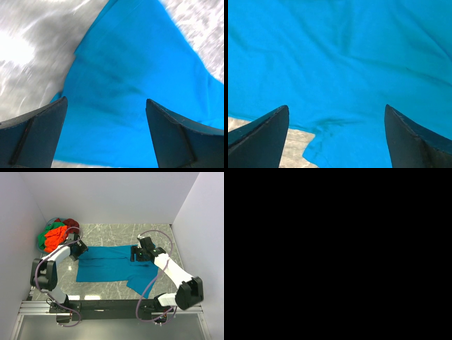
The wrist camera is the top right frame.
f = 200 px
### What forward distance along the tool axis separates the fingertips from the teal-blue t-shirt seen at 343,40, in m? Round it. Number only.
0.13

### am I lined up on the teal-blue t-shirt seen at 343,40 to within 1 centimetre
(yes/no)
No

